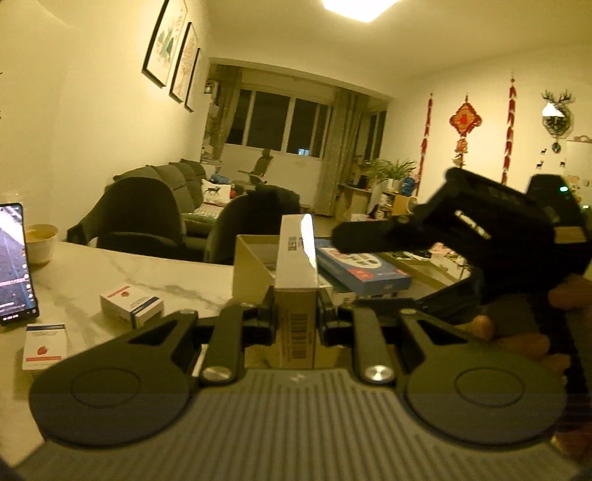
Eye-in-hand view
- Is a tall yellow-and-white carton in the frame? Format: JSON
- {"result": true}
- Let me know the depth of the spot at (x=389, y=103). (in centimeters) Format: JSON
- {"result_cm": 417}
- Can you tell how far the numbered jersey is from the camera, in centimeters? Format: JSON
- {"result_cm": null}
